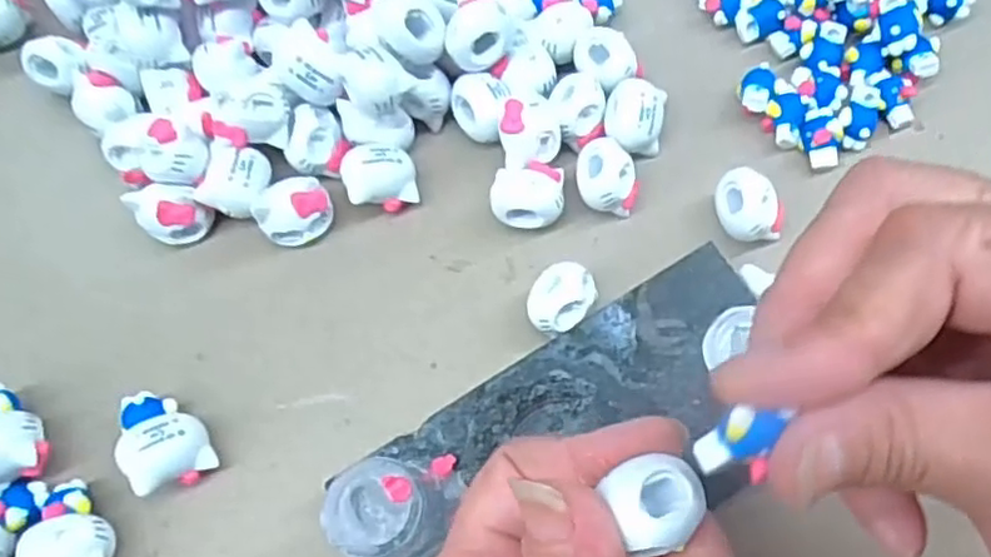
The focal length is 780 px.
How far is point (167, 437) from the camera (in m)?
0.24
